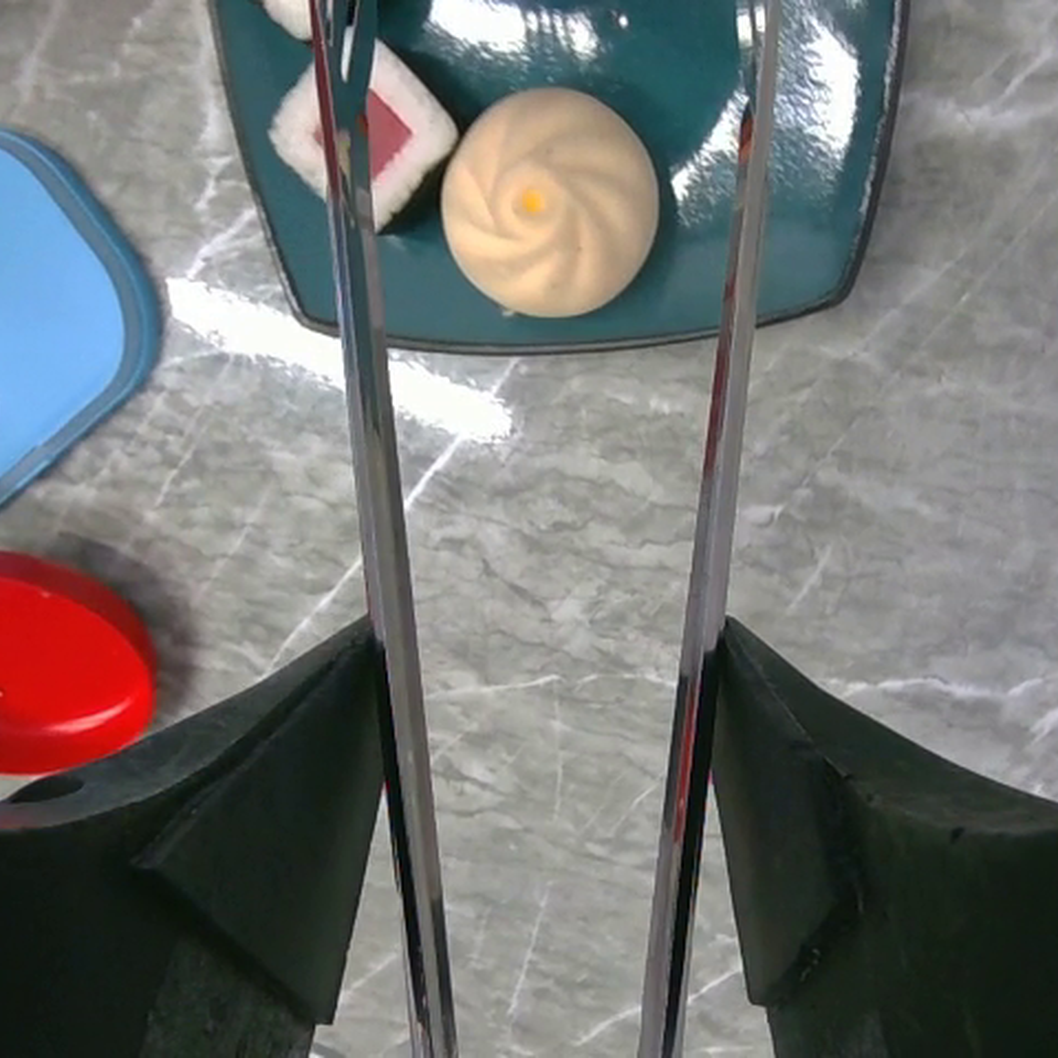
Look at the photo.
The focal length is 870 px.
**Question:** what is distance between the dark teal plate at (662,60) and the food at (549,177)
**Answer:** 4.7 cm

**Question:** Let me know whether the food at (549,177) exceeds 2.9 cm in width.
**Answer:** yes

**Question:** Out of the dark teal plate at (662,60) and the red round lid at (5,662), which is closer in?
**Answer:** the dark teal plate

